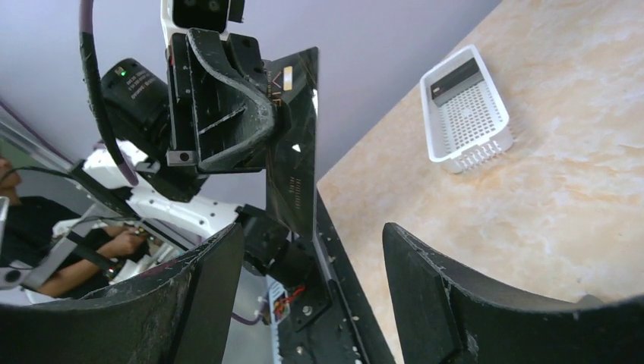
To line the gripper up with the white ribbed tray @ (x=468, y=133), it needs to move 21.8 cm right.
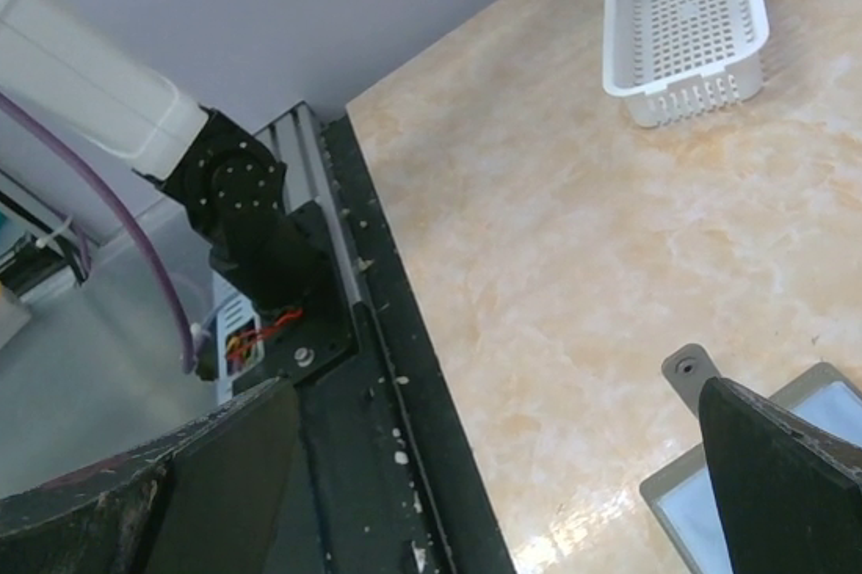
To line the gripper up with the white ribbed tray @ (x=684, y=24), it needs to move 13.2 cm right.
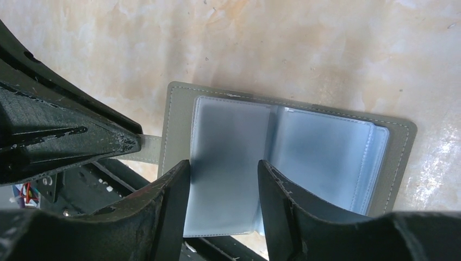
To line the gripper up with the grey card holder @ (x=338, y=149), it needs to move 6.9 cm right.
